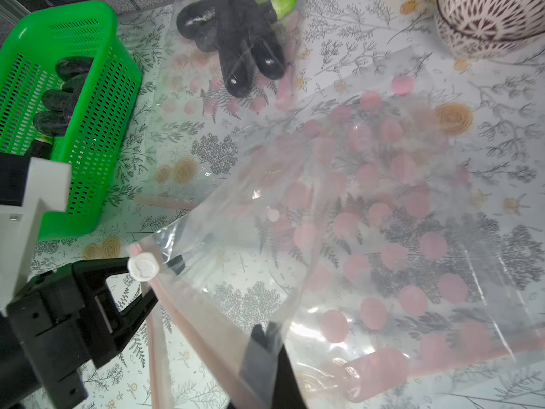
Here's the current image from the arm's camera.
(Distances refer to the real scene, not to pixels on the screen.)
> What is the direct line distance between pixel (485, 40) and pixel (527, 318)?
about 267 mm
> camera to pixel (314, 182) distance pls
about 299 mm
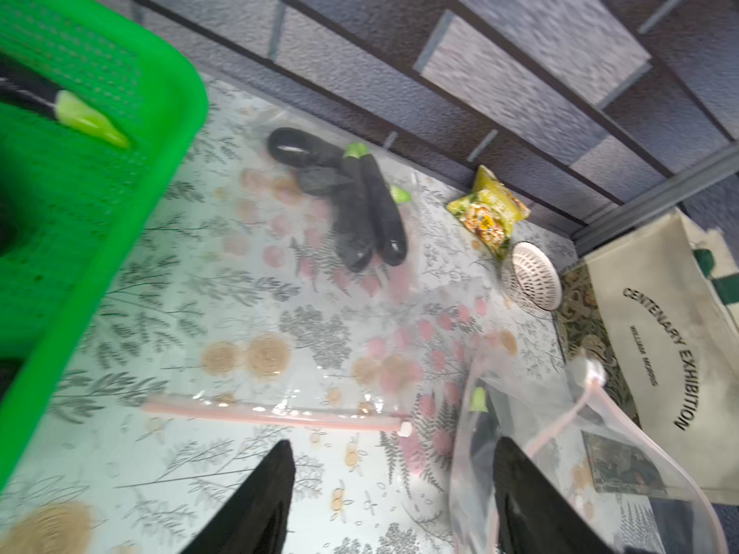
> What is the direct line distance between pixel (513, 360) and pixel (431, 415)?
about 181 mm
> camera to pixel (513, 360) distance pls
about 469 mm
